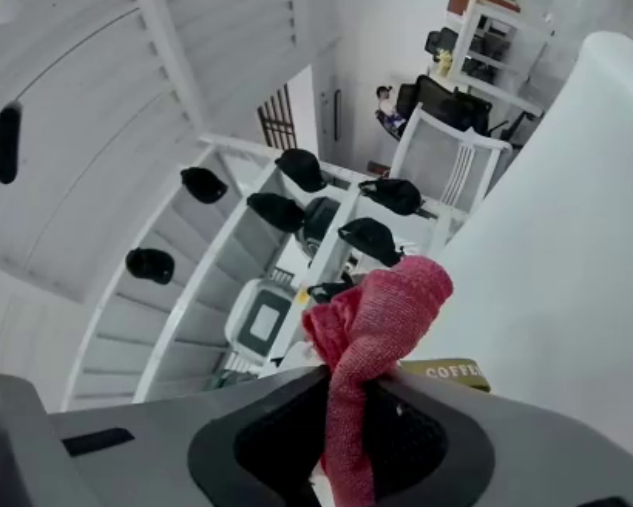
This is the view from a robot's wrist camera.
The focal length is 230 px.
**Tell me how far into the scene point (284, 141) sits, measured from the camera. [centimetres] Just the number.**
481.4

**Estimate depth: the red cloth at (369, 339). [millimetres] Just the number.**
91

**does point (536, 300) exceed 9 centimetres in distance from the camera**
yes

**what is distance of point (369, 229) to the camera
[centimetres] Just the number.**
80.8

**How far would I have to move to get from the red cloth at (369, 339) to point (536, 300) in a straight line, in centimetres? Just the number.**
19.7

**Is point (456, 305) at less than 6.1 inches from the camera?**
no

